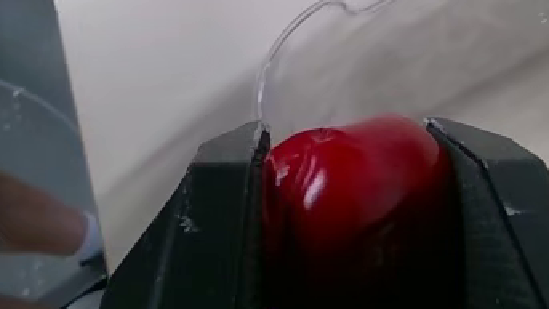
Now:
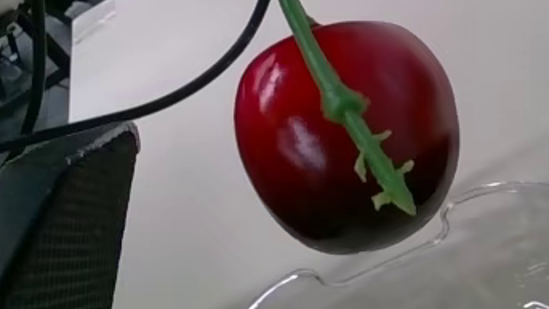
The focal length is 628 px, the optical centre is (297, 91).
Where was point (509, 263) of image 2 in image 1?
out of view
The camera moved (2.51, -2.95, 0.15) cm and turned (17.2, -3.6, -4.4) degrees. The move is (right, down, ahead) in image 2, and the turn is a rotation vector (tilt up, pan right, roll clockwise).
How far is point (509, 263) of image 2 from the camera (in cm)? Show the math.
In image 1: out of view, so can't triangulate
Depth ~ 27.7 cm
